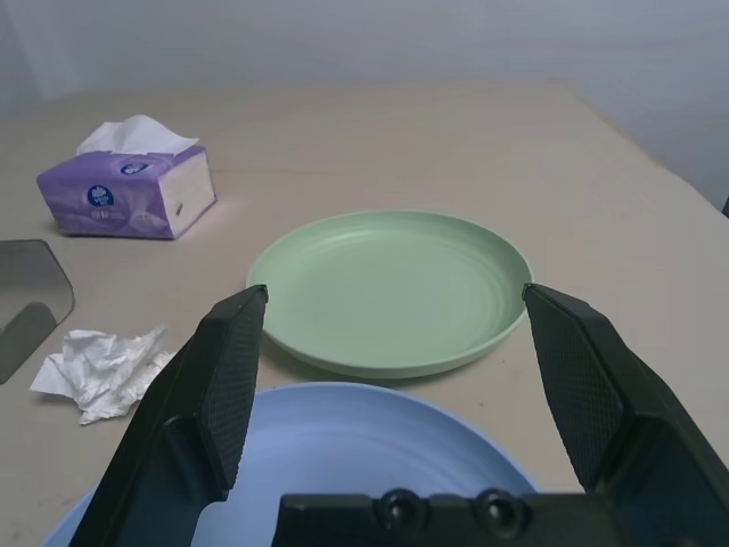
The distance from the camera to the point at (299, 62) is 102.3cm.
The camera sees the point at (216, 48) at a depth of 103.5cm.
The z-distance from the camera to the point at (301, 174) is 55.8cm.
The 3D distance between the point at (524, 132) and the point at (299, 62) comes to 60.3cm.
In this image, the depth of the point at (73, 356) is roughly 24.5cm.
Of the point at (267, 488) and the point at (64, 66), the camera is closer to the point at (267, 488).
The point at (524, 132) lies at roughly 64.5cm from the camera.
